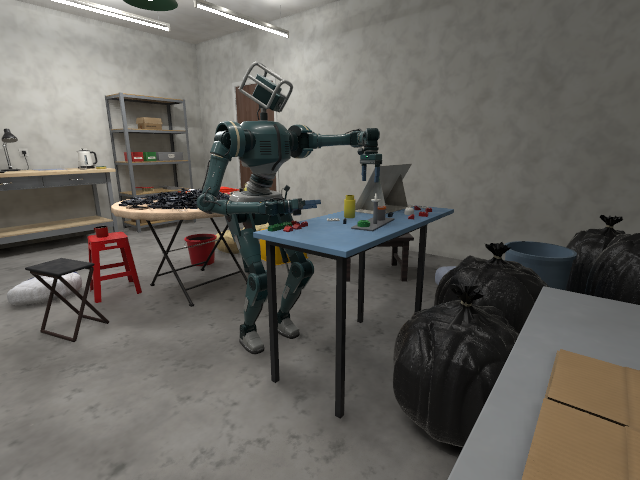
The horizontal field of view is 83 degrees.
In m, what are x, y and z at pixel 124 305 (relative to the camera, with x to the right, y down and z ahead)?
(-1.442, 0.483, 2.647)

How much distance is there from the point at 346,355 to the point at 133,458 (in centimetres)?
108.6

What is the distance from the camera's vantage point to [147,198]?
2.877 metres

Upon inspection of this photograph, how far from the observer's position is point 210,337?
86.45 inches

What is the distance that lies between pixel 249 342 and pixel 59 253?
10.403 ft

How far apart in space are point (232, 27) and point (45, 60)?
227.0cm

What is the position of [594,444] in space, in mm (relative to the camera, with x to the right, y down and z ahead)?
(313, 233, 409)

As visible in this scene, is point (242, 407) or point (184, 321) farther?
point (184, 321)

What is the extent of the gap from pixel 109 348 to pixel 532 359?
7.227 feet

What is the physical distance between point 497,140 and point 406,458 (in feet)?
9.515

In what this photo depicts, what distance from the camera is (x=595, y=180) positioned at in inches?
114.02

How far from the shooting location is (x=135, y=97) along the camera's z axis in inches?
182.65

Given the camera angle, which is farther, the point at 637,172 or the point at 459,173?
the point at 459,173

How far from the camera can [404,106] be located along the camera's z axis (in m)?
3.751

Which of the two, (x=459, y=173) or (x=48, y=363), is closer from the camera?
(x=48, y=363)

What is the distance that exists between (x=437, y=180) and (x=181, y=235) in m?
3.278

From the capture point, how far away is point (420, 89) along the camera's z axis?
142.29 inches

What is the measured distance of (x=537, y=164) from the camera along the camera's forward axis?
312.1cm

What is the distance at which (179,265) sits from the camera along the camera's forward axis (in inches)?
139.63

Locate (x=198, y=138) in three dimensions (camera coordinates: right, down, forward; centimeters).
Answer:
(-200.5, -167.5, 592.3)

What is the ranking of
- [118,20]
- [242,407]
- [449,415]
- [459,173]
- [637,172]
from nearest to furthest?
[449,415] → [242,407] → [637,172] → [459,173] → [118,20]

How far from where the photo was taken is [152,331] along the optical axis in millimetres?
2270

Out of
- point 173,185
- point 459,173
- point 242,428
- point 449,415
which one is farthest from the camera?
point 173,185
